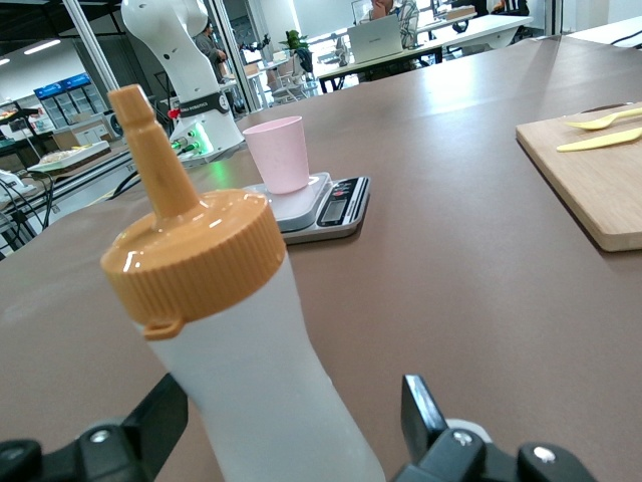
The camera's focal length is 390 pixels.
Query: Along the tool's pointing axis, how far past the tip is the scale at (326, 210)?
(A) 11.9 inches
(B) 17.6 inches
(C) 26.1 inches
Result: A
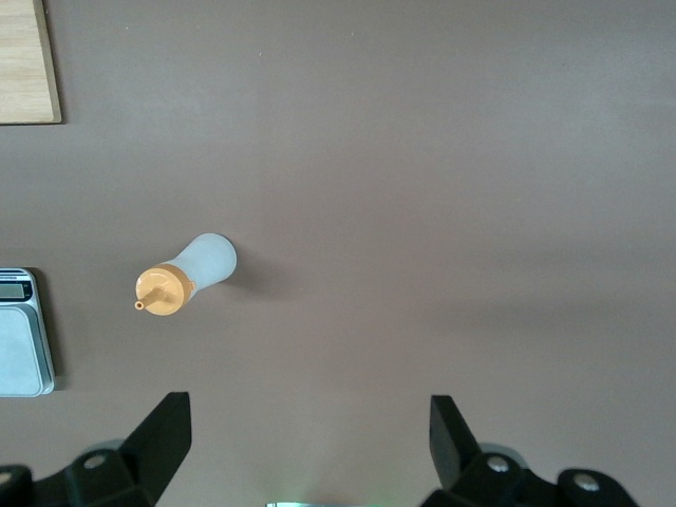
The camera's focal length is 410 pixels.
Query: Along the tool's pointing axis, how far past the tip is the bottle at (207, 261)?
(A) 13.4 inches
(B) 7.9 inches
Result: A
